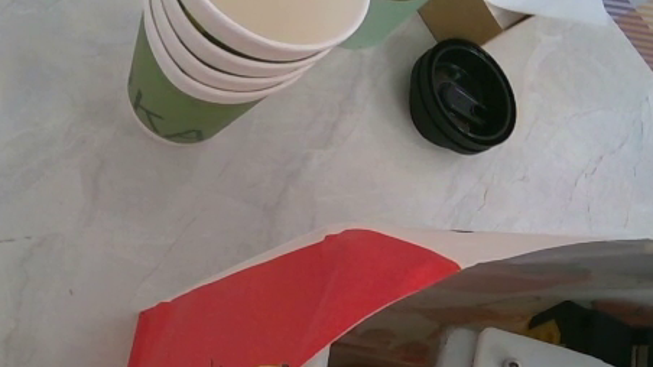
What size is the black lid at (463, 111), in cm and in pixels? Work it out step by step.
Real span ≈ 8.8 cm
Opposite edges: (463, 41), (463, 152)
Span in the image = 152 - 41 = 111 px
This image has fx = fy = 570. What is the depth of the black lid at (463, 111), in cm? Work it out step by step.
Depth = focal length · real span / span in the image = 570 · 8.8 / 111 = 45.2 cm
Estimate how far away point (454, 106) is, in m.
0.439
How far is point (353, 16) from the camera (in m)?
0.238
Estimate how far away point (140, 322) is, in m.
0.302
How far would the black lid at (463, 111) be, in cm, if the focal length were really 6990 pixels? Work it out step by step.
Depth = focal length · real span / span in the image = 6990 · 8.8 / 111 = 554.2 cm
